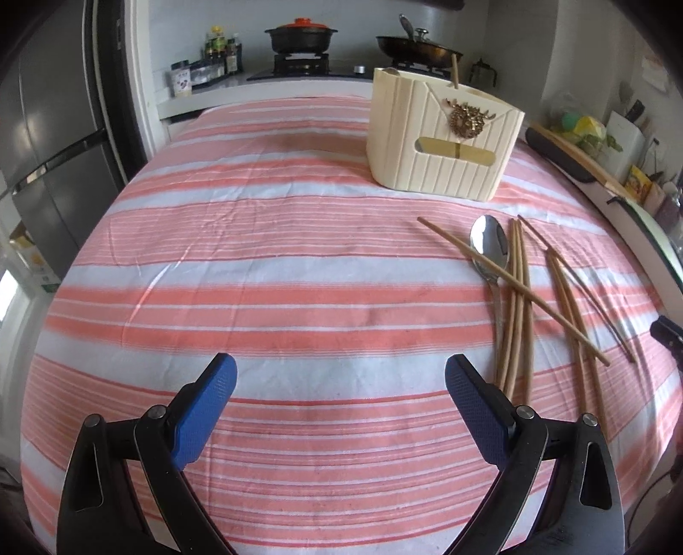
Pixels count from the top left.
Which has the larger depth value, pixel (513, 206) or the table at (265, 273)?

pixel (513, 206)

Which has the larger depth value, pixel (242, 72) or pixel (249, 299)?

pixel (242, 72)

Which has the larger depth value, pixel (256, 285) or pixel (436, 195)?

pixel (436, 195)

